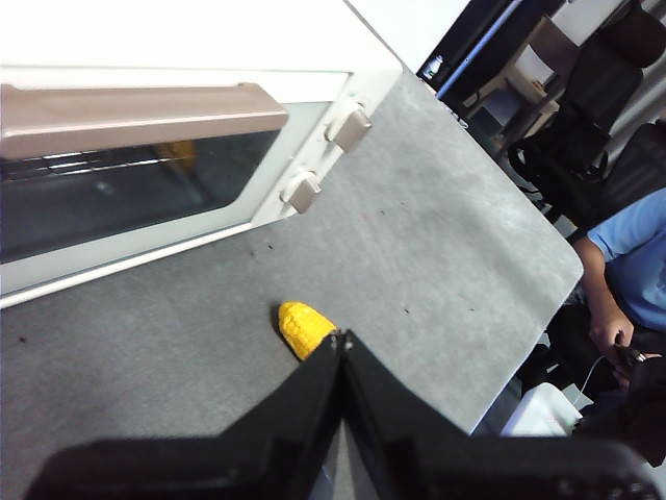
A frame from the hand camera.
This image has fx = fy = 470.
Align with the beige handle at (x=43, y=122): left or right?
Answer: Left.
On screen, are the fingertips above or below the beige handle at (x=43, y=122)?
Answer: Below.
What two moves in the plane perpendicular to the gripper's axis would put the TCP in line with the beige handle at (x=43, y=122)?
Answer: 4 in left and 2 in up.
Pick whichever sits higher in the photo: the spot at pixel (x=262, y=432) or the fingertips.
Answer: The fingertips.
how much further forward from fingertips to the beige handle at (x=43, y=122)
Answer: 2 in.
